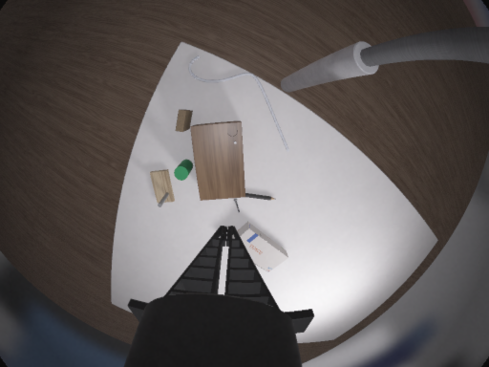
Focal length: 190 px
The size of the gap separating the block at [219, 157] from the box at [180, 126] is 0.011 m.
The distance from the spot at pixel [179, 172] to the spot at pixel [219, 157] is 0.087 m.
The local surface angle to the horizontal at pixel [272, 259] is 0°.
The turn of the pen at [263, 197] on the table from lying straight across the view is 11°.
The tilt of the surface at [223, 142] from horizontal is 0°.
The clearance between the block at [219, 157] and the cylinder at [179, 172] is 0.016 m.
